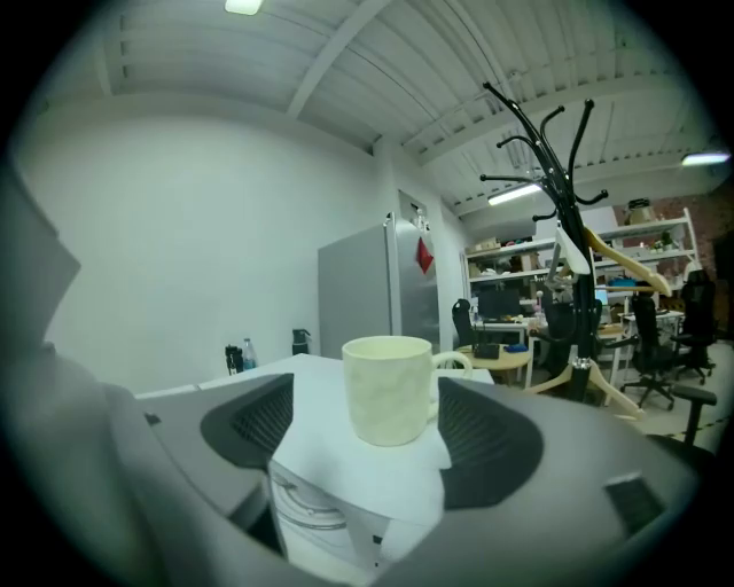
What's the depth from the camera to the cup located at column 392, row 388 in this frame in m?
0.122m
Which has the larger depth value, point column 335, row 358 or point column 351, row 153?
point column 351, row 153
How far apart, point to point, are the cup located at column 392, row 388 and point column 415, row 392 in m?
0.022m
